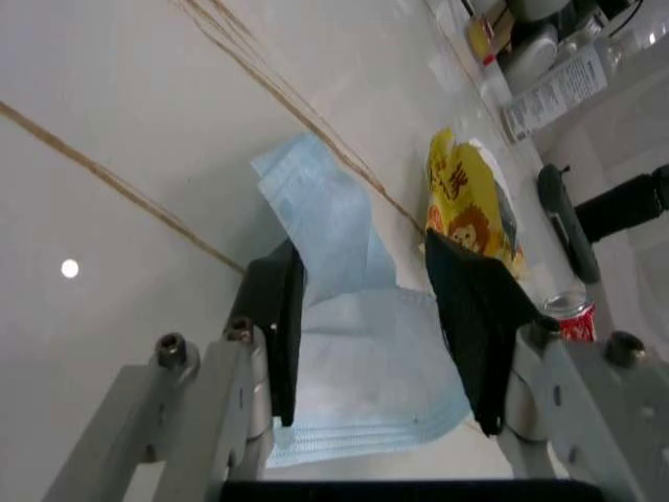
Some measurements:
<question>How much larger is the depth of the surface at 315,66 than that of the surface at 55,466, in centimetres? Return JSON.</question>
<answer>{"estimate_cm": 12.7}</answer>
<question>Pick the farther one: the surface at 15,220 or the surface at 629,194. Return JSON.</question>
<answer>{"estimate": "surface at 629,194"}</answer>
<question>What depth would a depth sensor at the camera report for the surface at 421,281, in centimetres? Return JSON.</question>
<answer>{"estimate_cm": 23.7}</answer>
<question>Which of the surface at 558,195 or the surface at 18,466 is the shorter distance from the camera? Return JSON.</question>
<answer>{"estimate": "surface at 18,466"}</answer>
